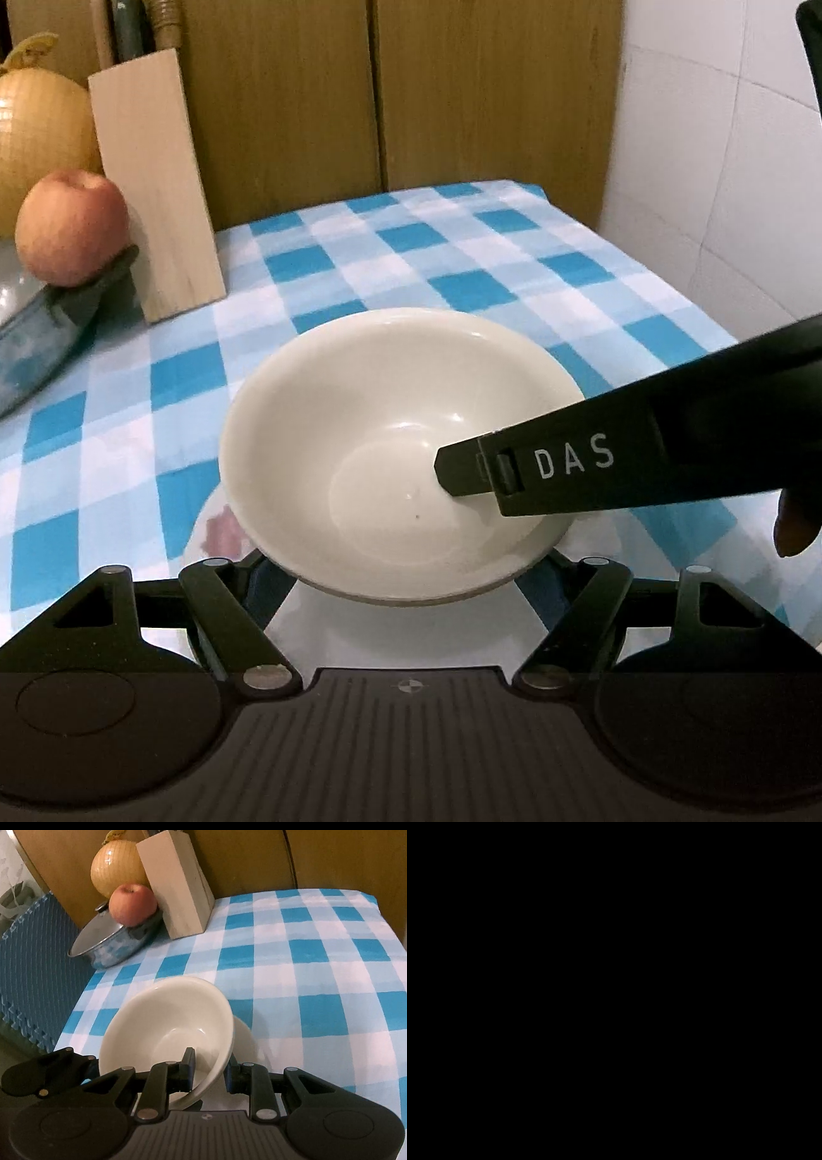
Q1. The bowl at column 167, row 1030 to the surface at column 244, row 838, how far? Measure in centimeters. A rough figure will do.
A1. around 44cm

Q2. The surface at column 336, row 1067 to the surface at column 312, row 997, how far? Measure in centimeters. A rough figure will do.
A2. around 9cm

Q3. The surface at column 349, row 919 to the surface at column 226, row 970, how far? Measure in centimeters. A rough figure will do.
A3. around 26cm

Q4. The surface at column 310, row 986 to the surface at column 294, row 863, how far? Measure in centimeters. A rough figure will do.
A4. around 33cm

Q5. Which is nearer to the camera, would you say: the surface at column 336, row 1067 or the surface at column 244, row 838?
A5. the surface at column 336, row 1067

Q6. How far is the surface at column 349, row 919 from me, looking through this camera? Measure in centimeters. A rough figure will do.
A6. around 29cm

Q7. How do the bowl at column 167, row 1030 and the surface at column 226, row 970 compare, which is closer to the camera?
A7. the bowl at column 167, row 1030

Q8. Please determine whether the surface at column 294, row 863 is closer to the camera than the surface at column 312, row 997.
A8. no

